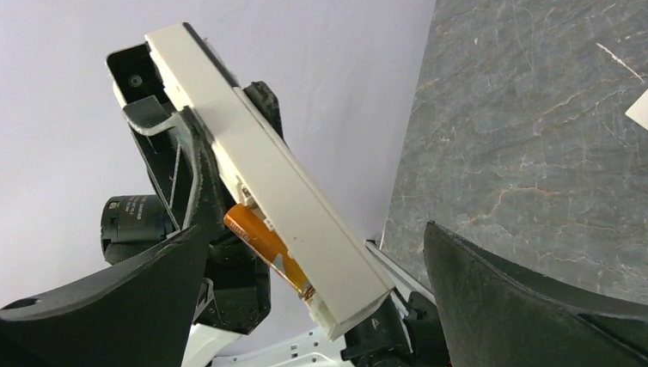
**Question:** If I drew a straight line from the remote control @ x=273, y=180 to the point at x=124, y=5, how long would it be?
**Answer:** That's roughly 62.6 centimetres.

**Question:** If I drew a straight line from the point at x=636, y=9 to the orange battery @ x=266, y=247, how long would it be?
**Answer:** That's roughly 40.9 centimetres.

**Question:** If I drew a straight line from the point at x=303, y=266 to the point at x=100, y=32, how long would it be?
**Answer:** That's roughly 65.4 centimetres.

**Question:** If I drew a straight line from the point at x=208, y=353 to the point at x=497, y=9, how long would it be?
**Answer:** That's roughly 56.8 centimetres.

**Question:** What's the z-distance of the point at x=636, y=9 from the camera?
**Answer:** The point at x=636, y=9 sits about 34.1 centimetres away.

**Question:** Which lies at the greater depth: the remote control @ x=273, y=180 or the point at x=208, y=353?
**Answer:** The more distant is the point at x=208, y=353.

